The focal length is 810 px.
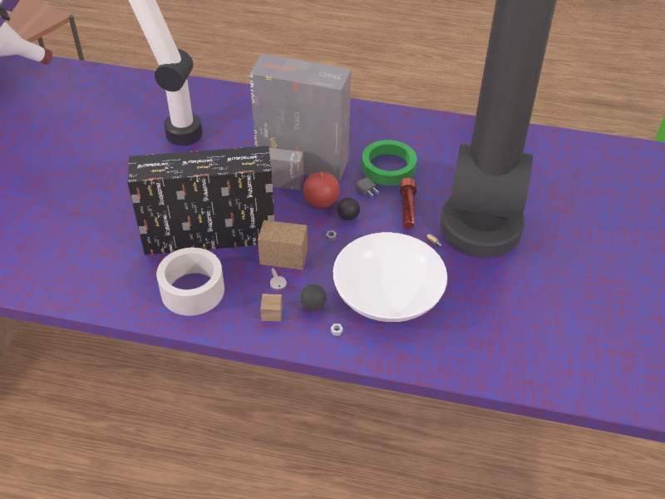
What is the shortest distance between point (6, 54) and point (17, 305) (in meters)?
0.529

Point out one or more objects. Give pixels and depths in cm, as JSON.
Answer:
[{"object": "ball", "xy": [312, 297], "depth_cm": 124.0}, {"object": "cube", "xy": [271, 308], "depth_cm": 123.4}, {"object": "box", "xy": [283, 244], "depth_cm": 129.0}]

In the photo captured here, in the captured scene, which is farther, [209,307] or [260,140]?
[260,140]

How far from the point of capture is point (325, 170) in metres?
1.464

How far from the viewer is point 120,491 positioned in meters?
1.819

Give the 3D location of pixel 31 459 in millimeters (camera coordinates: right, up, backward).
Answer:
(-699, -487, -1870)

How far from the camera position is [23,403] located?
6.466ft

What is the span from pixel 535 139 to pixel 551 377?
55.5cm

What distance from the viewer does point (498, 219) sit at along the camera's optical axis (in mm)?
1327

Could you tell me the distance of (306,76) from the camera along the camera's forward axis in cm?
134.9

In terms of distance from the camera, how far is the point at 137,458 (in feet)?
6.148

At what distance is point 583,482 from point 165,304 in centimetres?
110.8

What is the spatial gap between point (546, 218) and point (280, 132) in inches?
19.38

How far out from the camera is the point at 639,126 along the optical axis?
273.3cm

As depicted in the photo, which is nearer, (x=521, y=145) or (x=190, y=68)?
(x=521, y=145)

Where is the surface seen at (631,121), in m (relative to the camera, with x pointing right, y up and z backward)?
(1.021, 0.439, -2.754)

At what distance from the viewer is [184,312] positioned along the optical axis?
49.42 inches

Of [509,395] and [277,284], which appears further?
[277,284]
